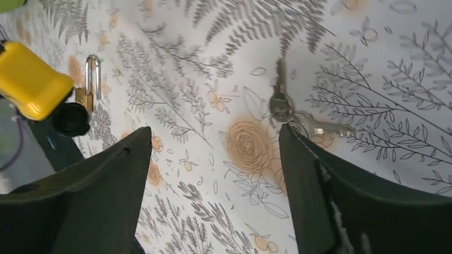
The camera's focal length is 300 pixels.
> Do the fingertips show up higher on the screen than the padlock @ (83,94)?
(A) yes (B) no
B
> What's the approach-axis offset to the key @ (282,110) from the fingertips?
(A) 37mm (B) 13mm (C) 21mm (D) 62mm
A
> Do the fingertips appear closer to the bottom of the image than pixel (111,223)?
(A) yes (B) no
B
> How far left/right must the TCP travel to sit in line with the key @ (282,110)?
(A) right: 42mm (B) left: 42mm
A
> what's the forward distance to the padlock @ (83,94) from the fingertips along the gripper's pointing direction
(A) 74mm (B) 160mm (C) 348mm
B
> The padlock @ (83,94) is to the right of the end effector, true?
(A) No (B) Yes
A
